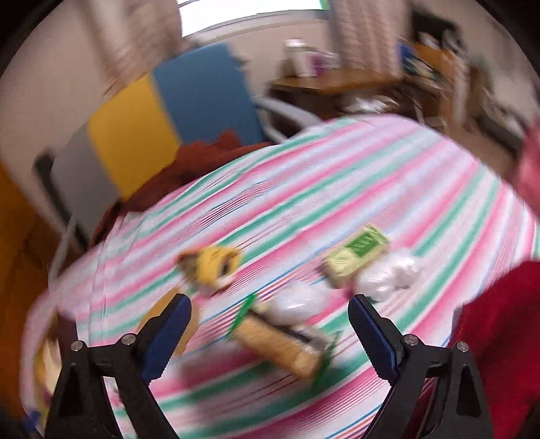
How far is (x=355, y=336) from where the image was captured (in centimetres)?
17.3

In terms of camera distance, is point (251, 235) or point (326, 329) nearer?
point (326, 329)

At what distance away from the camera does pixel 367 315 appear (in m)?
0.088

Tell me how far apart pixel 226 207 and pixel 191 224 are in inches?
2.73

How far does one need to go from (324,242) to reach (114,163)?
0.962m

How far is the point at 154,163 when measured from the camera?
0.781m

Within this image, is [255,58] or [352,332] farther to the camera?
[255,58]

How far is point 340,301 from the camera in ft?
0.662

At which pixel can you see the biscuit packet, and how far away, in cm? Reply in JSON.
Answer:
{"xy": [282, 347], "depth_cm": 16.9}

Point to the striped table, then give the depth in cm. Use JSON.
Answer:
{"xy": [371, 176], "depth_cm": 30.2}

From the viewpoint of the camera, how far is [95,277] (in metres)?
0.328

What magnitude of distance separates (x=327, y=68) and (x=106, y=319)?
4.681 ft

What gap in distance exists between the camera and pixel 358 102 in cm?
71.7

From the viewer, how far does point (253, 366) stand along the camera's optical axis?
18.1cm

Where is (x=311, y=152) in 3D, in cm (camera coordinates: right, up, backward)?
(8.3, 16.4, -37.9)

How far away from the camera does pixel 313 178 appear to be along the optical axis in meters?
0.332

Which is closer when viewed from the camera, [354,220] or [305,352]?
[305,352]

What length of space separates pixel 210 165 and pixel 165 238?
0.190m

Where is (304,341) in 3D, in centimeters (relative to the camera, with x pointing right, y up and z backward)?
(3.2, -9.4, -16.6)

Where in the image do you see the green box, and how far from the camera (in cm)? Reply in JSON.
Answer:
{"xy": [356, 258], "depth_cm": 19.5}
